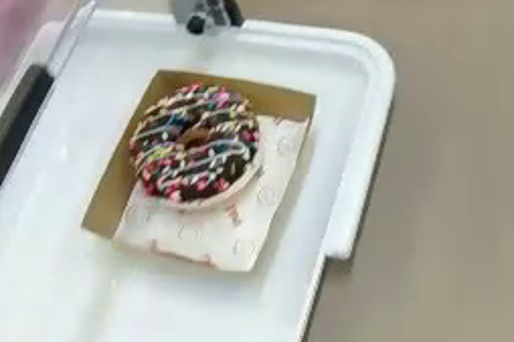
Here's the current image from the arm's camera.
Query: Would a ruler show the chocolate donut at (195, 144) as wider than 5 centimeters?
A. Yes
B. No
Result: A. Yes
